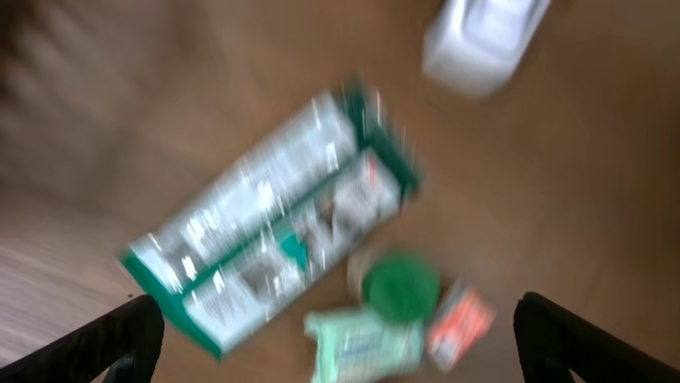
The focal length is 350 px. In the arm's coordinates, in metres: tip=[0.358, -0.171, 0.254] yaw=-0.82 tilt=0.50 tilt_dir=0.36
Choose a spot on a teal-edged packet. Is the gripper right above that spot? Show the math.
Teal-edged packet: at (270, 227)
Spot straight below the gripper: (287, 225)
Gap right in the picture: about -0.017 m
Gap up in the picture: about -0.002 m
Picture right, in the arm's axes = (cos(yaw), sin(yaw)) = (cos(-0.82), sin(-0.82)) = (0.682, -0.731)
Picture up, in the arm's axes = (-sin(yaw), cos(yaw)) = (0.731, 0.682)
Move = gap right * picture right + gap up * picture up = -0.017 * (0.682, -0.731) + (-0.002) * (0.731, 0.682) = (-0.013, 0.011) m
Target = tip + move = (0.358, -0.171) + (-0.013, 0.011) = (0.345, -0.160) m
Length of the move = sqrt((-0.013)^2 + 0.011^2) = 0.017 m
Lined up (within 0.02 m)? 0.017 < 0.02, so yes
